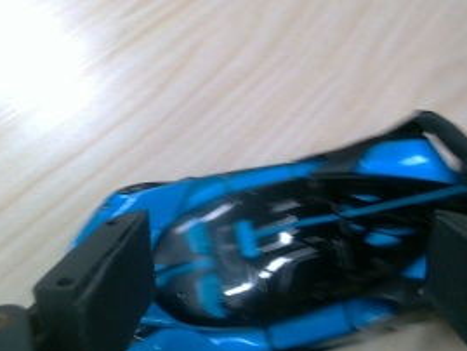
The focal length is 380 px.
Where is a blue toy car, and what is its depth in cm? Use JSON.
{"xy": [289, 240], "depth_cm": 11.1}
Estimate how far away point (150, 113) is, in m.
0.176
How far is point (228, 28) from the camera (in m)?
0.207
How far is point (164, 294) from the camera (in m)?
0.113
